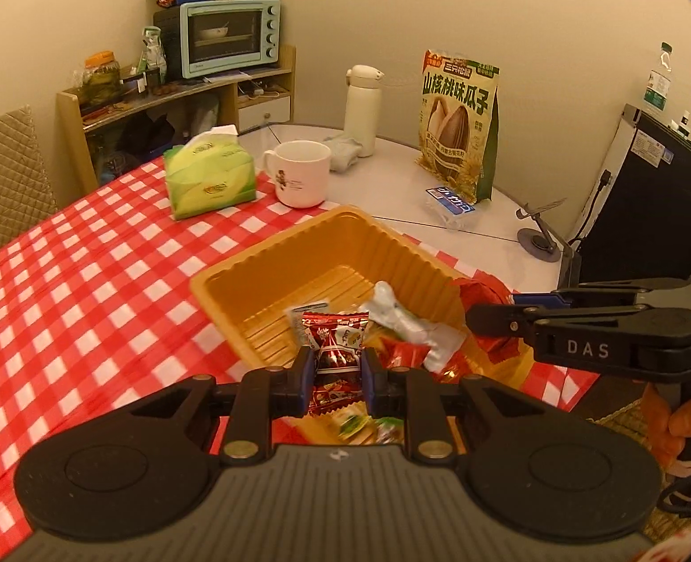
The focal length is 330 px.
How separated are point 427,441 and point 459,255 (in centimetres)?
42.8

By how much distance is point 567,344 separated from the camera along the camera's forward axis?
118mm

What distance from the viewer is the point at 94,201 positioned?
47.6 centimetres

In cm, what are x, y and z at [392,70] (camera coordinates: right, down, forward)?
(16.6, -72.5, 97.7)

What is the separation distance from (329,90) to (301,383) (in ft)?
4.354

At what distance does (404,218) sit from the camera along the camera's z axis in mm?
509

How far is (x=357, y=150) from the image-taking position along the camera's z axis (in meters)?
0.605

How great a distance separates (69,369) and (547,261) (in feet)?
2.226

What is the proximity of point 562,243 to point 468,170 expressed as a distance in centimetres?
22.7

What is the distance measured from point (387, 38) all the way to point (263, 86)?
0.583 meters

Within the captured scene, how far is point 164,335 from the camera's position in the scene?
0.308m

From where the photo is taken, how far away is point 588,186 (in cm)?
77.6

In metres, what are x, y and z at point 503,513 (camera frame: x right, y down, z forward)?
(0.026, 0.039, 0.040)

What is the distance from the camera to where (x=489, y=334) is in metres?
0.185

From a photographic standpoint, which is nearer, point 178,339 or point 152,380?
point 152,380

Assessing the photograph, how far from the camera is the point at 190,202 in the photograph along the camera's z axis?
1.427 ft

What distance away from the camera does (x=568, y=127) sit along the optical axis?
0.729 m

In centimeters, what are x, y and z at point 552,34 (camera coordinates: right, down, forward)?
(58.2, -67.9, 59.0)

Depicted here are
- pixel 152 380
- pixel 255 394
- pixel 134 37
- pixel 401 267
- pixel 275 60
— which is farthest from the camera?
pixel 275 60

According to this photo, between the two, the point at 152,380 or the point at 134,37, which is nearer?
the point at 152,380

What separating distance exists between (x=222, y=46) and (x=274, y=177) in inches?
37.40

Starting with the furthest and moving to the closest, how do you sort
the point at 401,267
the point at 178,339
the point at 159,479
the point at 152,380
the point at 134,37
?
the point at 134,37 → the point at 401,267 → the point at 178,339 → the point at 152,380 → the point at 159,479

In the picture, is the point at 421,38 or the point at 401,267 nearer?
the point at 401,267
